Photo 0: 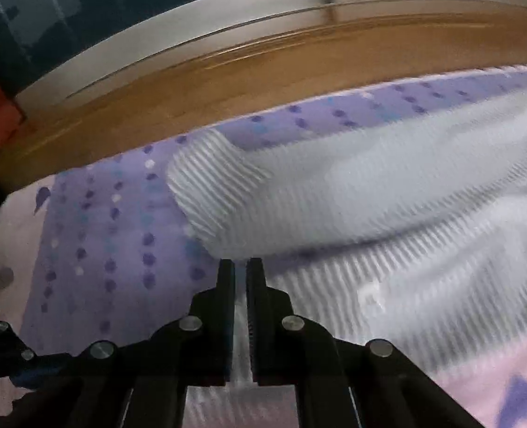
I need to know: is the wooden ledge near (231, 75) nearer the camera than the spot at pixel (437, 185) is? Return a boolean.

False

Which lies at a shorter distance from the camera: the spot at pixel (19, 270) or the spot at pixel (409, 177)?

Pretty sure it's the spot at pixel (409, 177).

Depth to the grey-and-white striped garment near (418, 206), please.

Around 0.205 m.

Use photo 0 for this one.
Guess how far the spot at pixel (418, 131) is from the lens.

The camera is 0.233 m from the spot at pixel (418, 131).

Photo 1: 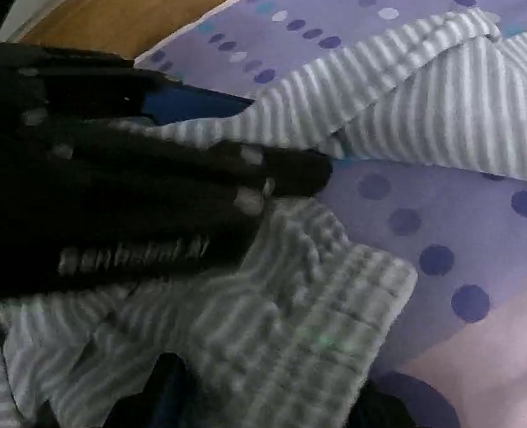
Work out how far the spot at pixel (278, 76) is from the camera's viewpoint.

Its depth is about 0.184 m.

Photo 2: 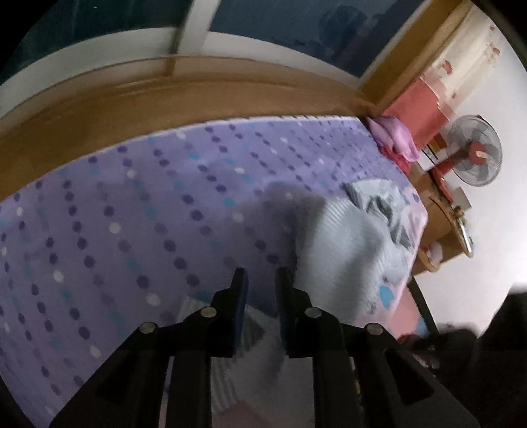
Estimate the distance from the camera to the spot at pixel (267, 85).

That's 0.292 m.

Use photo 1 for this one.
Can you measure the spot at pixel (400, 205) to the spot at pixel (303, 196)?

Straight line: 0.033 m.

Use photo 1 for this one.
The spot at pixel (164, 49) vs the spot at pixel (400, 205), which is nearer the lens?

The spot at pixel (400, 205), by the look of it.

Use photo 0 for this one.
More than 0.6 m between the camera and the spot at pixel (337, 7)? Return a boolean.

False

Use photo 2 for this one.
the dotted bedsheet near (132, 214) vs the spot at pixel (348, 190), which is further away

The spot at pixel (348, 190) is more distant.

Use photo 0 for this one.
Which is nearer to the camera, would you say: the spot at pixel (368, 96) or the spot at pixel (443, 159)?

The spot at pixel (443, 159), by the look of it.

